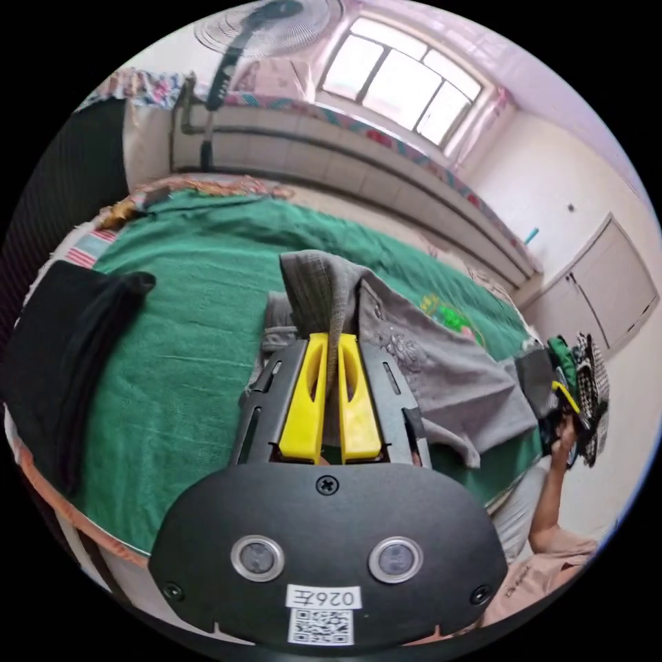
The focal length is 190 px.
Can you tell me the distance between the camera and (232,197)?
52.3 cm

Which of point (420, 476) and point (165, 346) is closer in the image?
point (420, 476)

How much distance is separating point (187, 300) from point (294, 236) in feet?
1.161

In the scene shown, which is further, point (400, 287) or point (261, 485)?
point (400, 287)

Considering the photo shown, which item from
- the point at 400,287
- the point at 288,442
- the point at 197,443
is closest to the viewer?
the point at 288,442

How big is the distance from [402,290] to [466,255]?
6.512ft

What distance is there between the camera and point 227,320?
0.345 m

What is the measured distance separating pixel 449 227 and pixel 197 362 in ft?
7.134

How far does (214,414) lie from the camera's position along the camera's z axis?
0.850 feet

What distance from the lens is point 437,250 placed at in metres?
0.963

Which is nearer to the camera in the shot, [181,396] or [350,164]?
[181,396]

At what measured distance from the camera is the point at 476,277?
3.423 feet

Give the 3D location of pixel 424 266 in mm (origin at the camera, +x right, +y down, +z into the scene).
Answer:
(373, -286, 713)

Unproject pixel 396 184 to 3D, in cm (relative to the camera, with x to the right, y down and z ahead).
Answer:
(49.3, -119.0, 119.7)

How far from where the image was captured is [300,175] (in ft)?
3.635

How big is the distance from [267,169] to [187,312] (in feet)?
4.439

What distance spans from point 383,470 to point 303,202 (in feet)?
2.933

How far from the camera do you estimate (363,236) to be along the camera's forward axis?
65.7cm

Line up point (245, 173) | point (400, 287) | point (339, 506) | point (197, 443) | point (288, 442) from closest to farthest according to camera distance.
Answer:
1. point (339, 506)
2. point (288, 442)
3. point (197, 443)
4. point (400, 287)
5. point (245, 173)

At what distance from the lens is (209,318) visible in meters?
0.332

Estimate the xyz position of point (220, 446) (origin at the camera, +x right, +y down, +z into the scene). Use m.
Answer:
(-0.173, 0.168, 0.239)

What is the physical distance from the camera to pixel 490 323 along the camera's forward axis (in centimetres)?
78.3

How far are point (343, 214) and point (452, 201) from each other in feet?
4.358
